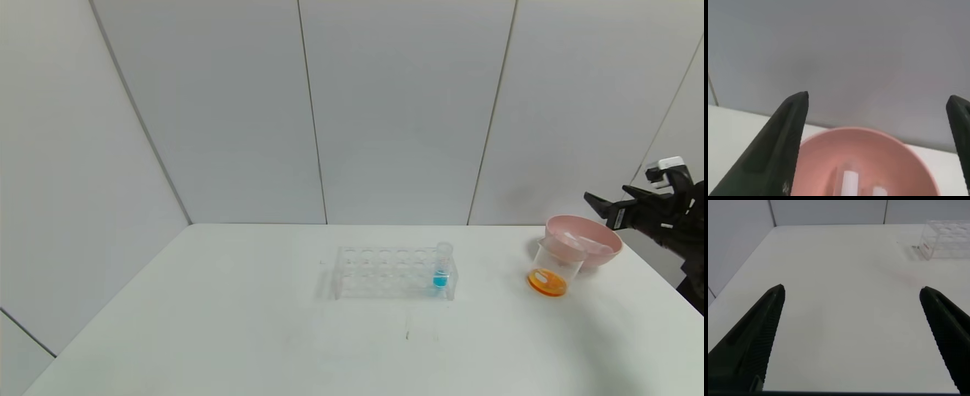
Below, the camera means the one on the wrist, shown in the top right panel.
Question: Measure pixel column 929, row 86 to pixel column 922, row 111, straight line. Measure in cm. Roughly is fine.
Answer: ~4cm

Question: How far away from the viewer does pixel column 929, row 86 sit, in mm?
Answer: ~277mm

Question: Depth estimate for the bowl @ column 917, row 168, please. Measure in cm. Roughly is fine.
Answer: ~23cm

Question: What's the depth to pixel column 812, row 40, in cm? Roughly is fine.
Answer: ~26cm

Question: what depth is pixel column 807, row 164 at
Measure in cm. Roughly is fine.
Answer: ~24cm

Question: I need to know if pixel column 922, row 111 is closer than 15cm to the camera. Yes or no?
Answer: No

